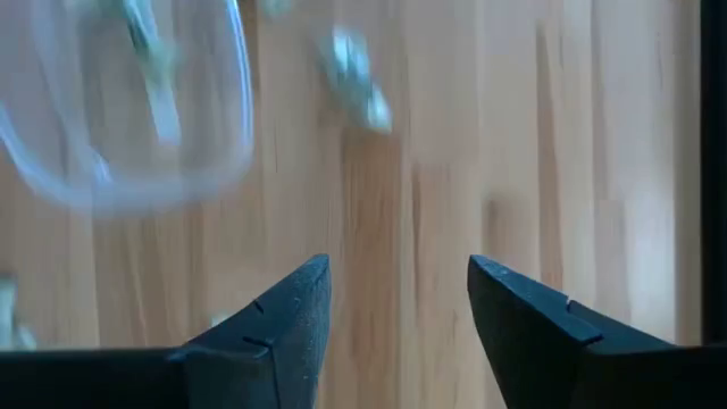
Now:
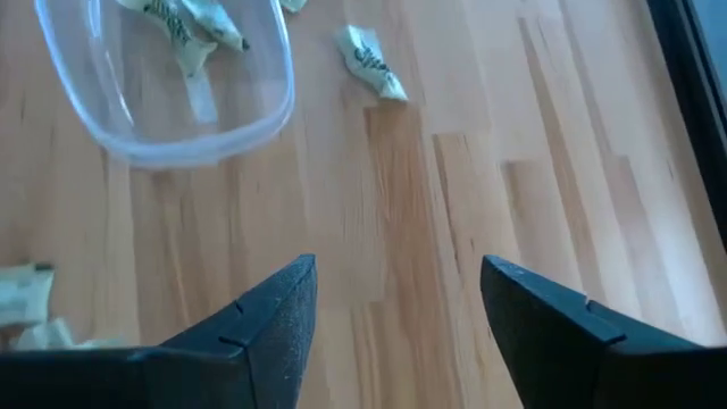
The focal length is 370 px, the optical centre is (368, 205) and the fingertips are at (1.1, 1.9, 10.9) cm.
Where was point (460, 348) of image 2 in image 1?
[406, 372]
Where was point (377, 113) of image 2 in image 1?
[354, 137]
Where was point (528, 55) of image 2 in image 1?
[539, 75]
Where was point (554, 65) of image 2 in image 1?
[567, 90]
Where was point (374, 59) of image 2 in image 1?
[358, 77]
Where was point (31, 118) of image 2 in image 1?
out of view
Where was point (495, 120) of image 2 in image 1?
[485, 151]
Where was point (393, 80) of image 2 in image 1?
[376, 101]
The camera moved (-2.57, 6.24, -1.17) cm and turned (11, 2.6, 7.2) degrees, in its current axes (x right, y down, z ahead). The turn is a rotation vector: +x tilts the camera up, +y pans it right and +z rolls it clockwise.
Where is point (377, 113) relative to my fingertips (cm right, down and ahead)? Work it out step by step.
Match in image 1: (354, 137)
Lens distortion: small
With the camera's turn undone = (354, 137) rotated by (-11, -2.6, -7.2) degrees = (334, 212)
Parallax in y = 212 − 113 = 99 px
Pixels from centre = 212 − 205 = 7 px
Depth = (focal length × move down − pixels from centre × move ahead) / parallax = (370 × 6.24 − 7 × (-1.17)) / 99 = (2308.8 − (-8.19)) / 99 = 2316.99 / 99 = 23.4 cm
Right of the camera = (x − centre x) × depth / focal length = (377 − 368) × 23.4 / 370 = 0.6 cm
Down from the camera = (y − centre y) × depth / focal length = (113 − 205) × 23.4 / 370 = -5.8 cm
Offset = (right, down, depth) − fingertips = (0.6, -5.8, 23.4) − (1.1, 1.9, 10.9) = (-0.5, -7.7, 12.5) cm
Between the fingers? no
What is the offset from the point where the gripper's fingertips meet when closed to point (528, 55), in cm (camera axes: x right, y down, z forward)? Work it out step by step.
Match in image 1: (539, 75)
Lens distortion: small
With the camera's turn undone = (539, 75) rotated by (-11, -2.6, -7.2) degrees = (499, 134)
Parallax in y = 134 − 55 = 79 px
Pixels from centre = 134 − 205 = -71 px
Depth = (focal length × move down − pixels from centre × move ahead) / parallax = (370 × 6.24 − (-71) × (-1.17)) / 79 = (2308.8 − 83.07) / 79 = 2225.73 / 79 = 28.2 cm
Right of the camera ≈ 12.3 cm
Down from the camera ≈ -11.6 cm
Offset = (right, down, depth) − fingertips = (12.3, -11.6, 28.2) − (1.1, 1.9, 10.9) = (11.2, -13.5, 17.3) cm
Between the fingers? no
